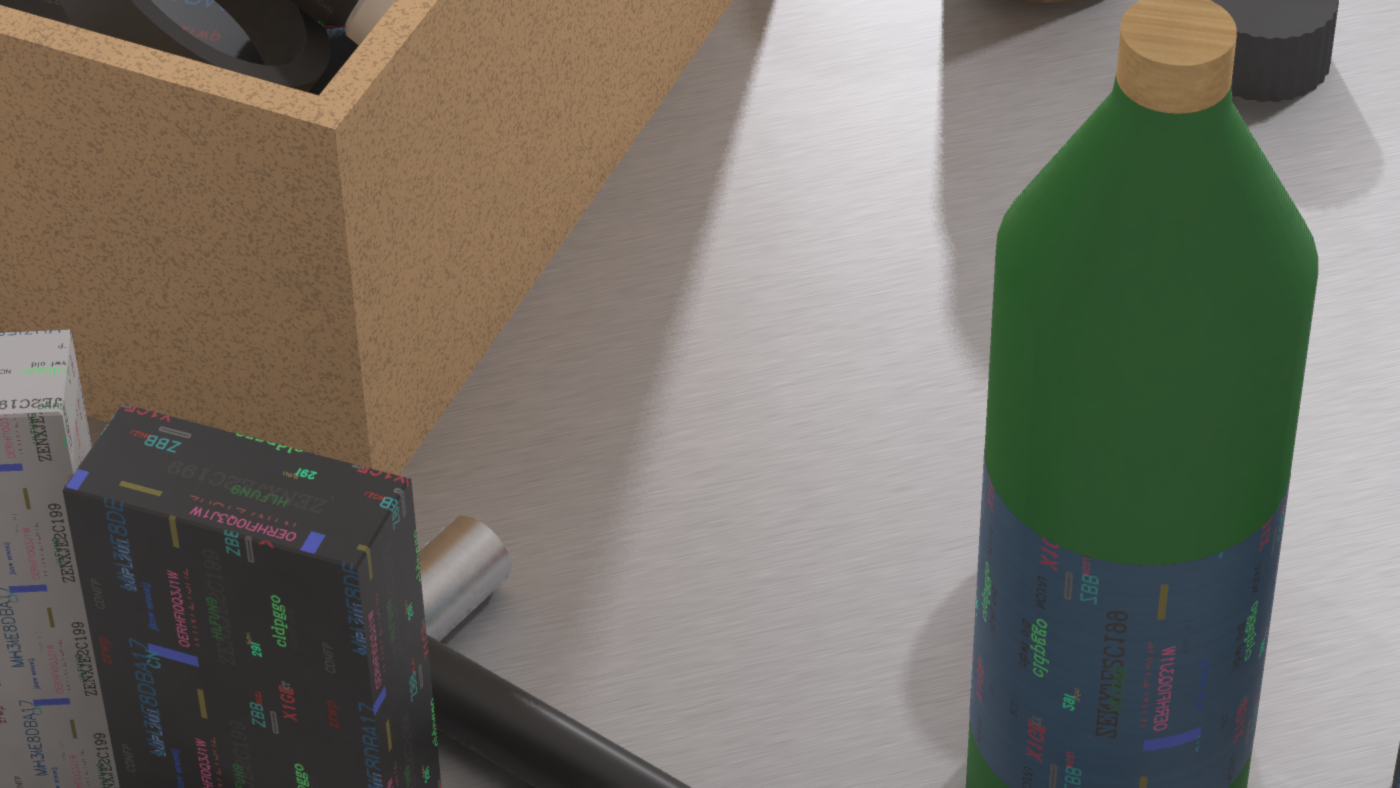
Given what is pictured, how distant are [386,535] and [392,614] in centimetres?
3.1

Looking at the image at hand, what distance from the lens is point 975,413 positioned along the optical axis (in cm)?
129.9

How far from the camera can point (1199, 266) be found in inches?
38.33

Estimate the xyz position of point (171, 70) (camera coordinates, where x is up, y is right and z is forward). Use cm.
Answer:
(10.3, -16.8, 117.3)

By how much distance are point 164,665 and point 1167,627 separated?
289 millimetres

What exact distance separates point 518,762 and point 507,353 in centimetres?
20.5

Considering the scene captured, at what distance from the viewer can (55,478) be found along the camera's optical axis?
1.083 meters

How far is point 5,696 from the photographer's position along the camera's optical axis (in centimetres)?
114.9

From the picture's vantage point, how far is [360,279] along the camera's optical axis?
47.35 inches

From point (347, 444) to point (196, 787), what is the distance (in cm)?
17.8

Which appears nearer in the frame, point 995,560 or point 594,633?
point 995,560

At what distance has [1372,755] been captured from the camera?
3.888 ft

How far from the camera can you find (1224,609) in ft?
3.469

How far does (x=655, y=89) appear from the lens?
55.65 inches

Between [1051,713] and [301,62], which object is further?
[301,62]

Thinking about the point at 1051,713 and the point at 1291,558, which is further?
the point at 1291,558

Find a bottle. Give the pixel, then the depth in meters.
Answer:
(1139, 432), 0.999 meters

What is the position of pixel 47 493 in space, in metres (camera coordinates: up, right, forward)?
(-0.029, -0.192, 1.087)
